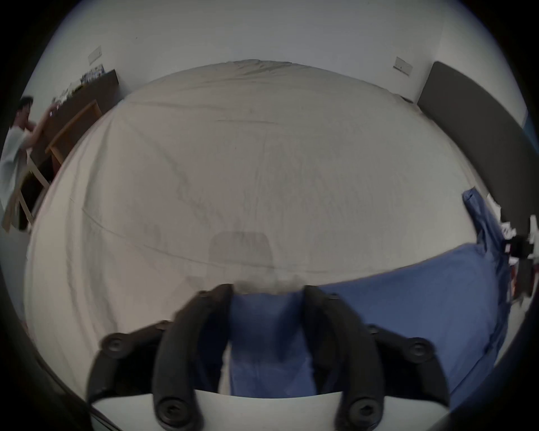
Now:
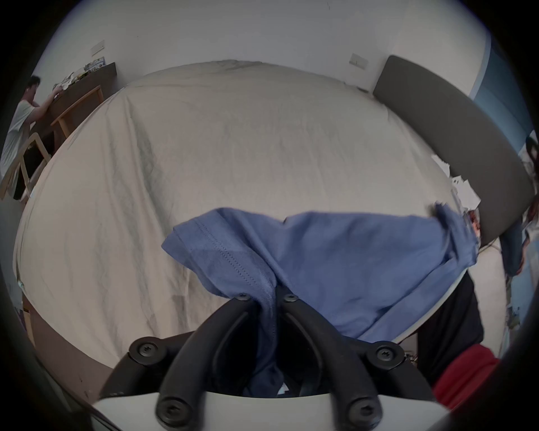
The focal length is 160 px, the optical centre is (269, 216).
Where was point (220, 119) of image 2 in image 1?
[246, 257]
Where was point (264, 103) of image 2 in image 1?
[337, 159]
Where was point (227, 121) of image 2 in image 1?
[267, 274]
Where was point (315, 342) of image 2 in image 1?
on the gripper
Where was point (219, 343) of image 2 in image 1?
on the gripper
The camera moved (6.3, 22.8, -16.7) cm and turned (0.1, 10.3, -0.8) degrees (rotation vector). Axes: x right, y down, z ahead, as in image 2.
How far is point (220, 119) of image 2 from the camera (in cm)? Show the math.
Same point in image 1: (246, 257)
Lens distortion: too large to triangulate
Depth ≈ 27.6 cm
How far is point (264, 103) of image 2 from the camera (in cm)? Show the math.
Same point in image 1: (337, 159)
Lens distortion: too large to triangulate
Depth ≈ 34.9 cm
